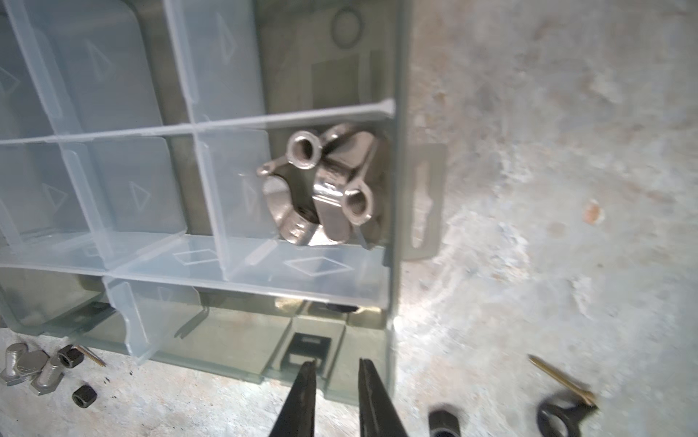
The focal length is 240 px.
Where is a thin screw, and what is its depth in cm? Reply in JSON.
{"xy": [95, 358], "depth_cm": 27.1}
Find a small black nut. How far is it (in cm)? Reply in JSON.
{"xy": [85, 395], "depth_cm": 29.1}
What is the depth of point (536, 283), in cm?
13.5
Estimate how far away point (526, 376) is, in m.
0.153
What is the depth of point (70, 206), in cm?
16.9
